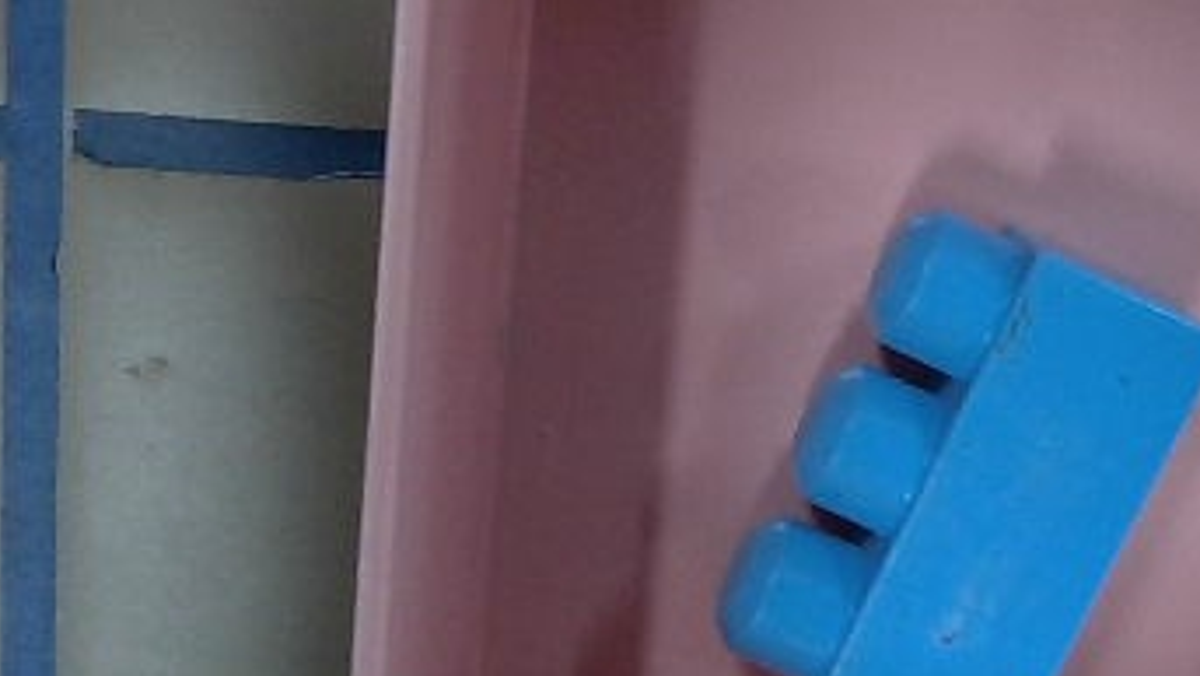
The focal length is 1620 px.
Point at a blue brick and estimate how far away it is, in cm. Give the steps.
Location: (988, 492)
Opposite edges: (803, 424), (1103, 575)
Size in the image = √((1103 − 803)² + (575 − 424)²) = 336 px
True size ≈ 5.9 cm
Depth = focal length × true size / size in the image = 1620 × 5.9 / 336 = 28.4 cm
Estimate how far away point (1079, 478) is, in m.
0.286
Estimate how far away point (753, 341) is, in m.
0.310
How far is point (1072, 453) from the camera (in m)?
0.285
